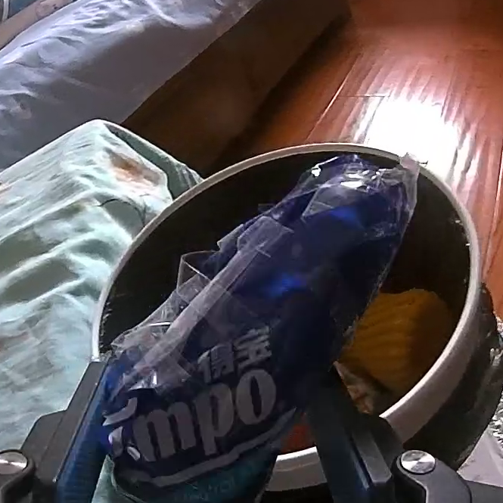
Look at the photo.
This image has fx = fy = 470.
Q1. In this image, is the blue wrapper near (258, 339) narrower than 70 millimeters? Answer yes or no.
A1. Yes.

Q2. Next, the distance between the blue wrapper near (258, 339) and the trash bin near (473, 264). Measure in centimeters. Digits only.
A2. 12.4

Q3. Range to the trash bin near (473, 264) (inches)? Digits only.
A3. 6.7

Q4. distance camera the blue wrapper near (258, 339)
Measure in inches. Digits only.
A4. 3.8

